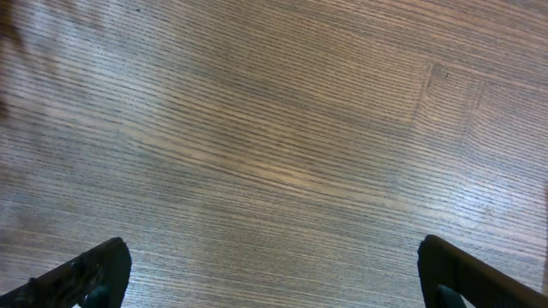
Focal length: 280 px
the surface at <175, 52> range from camera: 15.4 cm.
the surface at <248, 74> / the surface at <163, 273> distance: 12.6 cm.
closer to viewer the surface at <434, 285> vs the surface at <163, 273>: The surface at <434, 285>.
camera range to the surface at <333, 287>: 17.3 cm.
the surface at <71, 245> observed depth: 15.5 cm.
camera depth of the surface at <470, 200>: 17.9 cm.
